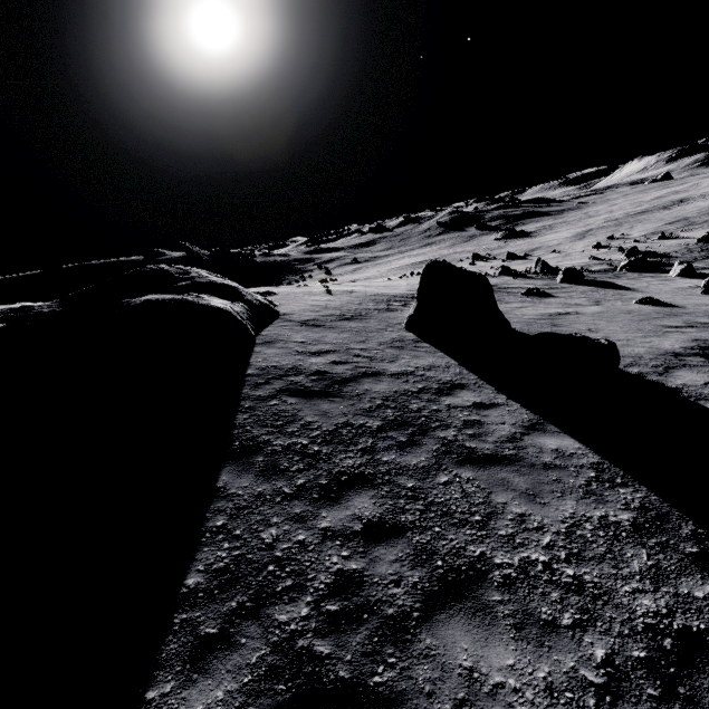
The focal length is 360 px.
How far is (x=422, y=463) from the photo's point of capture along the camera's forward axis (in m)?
6.25

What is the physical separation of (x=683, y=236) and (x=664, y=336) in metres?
44.9

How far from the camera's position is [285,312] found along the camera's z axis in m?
16.4

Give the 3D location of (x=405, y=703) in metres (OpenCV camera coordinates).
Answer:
(0.47, 3.22, 3.28)

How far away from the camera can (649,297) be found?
58.6ft

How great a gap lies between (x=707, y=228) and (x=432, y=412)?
59250 mm

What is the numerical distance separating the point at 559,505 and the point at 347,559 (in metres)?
3.21

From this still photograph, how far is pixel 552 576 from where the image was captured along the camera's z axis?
4.28 metres

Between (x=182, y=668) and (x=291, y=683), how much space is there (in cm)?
114

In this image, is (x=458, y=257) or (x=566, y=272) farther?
(x=458, y=257)

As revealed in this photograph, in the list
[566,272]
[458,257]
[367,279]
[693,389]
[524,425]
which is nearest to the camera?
[524,425]

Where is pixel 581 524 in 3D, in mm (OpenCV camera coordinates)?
(3136, 2351, 4937)

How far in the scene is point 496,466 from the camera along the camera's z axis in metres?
6.13

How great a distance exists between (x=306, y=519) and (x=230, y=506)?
4.06 feet

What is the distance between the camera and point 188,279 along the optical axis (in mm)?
15680

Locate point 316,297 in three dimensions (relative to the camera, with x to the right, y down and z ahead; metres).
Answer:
(-2.14, -3.19, 20.09)

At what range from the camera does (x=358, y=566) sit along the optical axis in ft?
14.9

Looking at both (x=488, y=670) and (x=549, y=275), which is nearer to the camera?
(x=488, y=670)

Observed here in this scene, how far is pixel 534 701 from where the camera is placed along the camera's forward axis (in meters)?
3.23

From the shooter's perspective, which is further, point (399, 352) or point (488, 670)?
point (399, 352)

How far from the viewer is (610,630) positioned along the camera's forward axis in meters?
3.71

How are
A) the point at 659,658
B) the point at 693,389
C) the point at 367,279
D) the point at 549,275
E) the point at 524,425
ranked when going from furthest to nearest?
the point at 367,279
the point at 549,275
the point at 693,389
the point at 524,425
the point at 659,658

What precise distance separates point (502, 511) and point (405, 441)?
6.91ft
